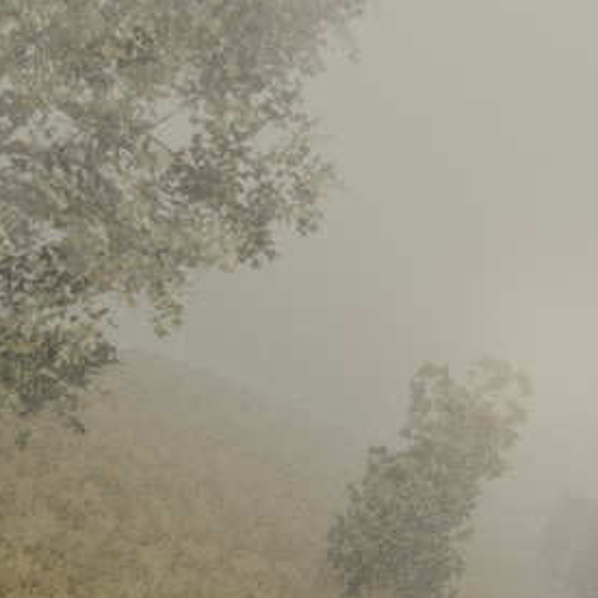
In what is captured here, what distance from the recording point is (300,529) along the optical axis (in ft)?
74.5

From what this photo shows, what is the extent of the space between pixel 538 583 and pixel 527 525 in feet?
109

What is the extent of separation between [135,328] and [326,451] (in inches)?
953

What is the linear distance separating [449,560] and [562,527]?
65.5 ft

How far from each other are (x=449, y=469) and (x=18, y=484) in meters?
11.4

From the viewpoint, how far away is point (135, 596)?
12117 millimetres

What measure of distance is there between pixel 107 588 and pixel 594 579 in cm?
2175

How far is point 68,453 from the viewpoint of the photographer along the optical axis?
677 inches

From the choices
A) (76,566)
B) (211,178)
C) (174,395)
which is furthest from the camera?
(174,395)

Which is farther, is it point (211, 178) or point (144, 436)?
point (144, 436)

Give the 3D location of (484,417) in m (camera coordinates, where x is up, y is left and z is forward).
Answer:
(-3.67, -5.90, 21.22)

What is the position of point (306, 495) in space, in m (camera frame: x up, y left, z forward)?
(-7.35, -0.55, 27.01)

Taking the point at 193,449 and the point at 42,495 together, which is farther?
the point at 193,449

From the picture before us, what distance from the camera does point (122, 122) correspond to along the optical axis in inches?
479

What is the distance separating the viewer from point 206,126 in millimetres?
11863

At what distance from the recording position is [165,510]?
55.2 feet

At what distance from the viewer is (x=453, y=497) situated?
67.1 ft

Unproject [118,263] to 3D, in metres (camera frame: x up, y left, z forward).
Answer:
(0.61, 2.80, 11.89)

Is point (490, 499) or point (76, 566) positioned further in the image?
point (490, 499)

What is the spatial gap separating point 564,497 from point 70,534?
33937mm

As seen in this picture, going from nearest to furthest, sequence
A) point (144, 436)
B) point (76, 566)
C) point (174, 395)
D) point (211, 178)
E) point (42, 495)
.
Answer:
point (211, 178), point (76, 566), point (42, 495), point (144, 436), point (174, 395)
